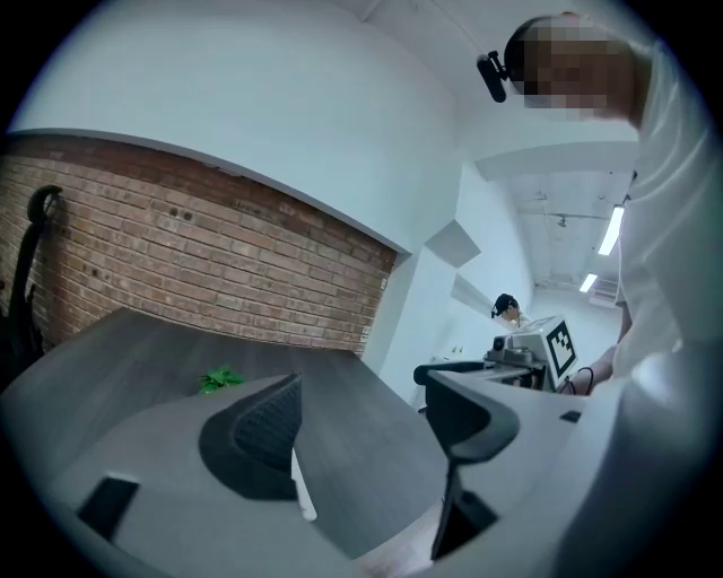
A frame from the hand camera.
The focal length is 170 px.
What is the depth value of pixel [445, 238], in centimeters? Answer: About 85 cm
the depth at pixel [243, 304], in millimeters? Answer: About 657 mm
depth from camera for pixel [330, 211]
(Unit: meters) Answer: About 0.70 m
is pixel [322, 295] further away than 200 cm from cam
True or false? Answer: False
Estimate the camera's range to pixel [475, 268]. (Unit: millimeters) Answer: About 1291 mm
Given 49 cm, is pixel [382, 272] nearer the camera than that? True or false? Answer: False
